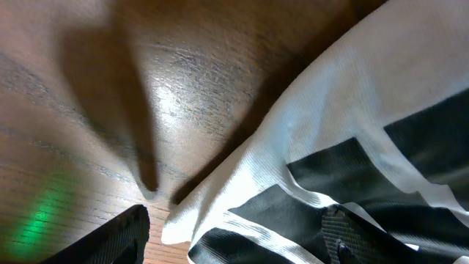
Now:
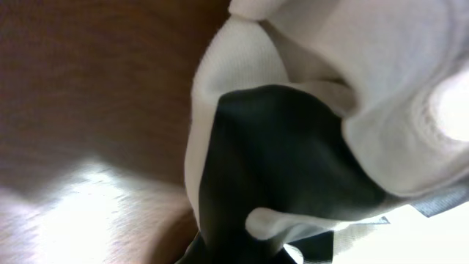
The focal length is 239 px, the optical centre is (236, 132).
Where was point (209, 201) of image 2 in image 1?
moved
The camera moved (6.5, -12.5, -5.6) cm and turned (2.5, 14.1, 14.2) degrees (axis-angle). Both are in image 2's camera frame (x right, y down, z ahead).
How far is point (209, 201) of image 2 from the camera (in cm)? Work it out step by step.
Same point in image 1: it moved, so can't triangulate
Depth by eye ≈ 7.8 cm
